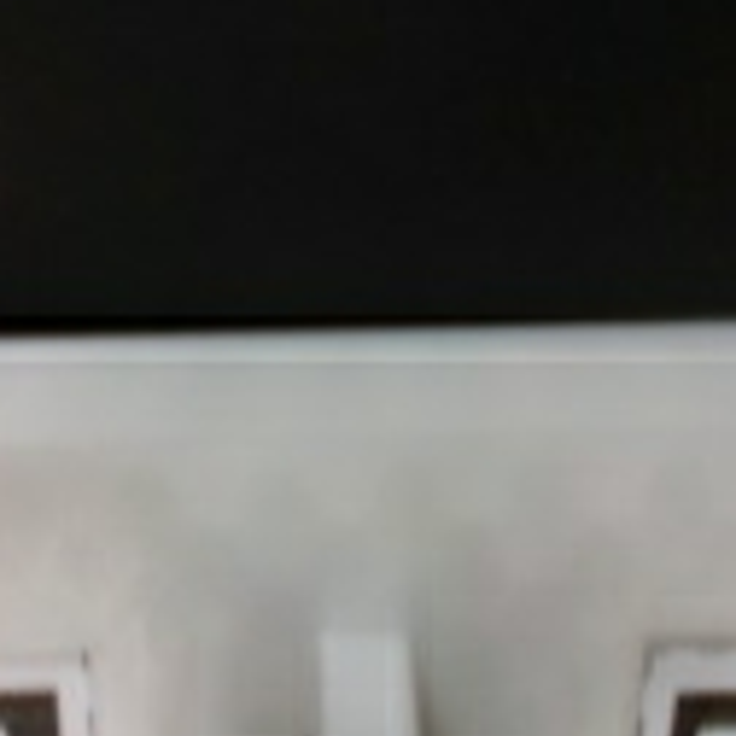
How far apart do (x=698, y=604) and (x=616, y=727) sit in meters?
0.012

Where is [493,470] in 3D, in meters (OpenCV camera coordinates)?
(0.013, 0.006, 0.101)

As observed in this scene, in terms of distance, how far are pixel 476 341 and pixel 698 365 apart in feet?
0.081

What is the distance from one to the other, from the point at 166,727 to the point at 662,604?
57mm

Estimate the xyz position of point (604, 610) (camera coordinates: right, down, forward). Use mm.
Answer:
(26, 15, 106)

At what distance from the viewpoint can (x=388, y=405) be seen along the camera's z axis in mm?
100

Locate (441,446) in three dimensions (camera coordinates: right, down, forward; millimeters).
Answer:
(8, 5, 100)

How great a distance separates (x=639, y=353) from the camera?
98mm

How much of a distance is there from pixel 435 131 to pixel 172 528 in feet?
0.125

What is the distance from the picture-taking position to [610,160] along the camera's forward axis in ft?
0.290

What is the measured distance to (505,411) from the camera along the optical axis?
0.100 meters

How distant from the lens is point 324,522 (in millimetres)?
101

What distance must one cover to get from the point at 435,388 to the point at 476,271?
1.2 centimetres

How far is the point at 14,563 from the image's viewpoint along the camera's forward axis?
0.325ft

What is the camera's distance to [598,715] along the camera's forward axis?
109 mm

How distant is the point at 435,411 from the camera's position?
0.100 m

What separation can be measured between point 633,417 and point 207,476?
0.151 ft

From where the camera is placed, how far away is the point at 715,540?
0.105 m
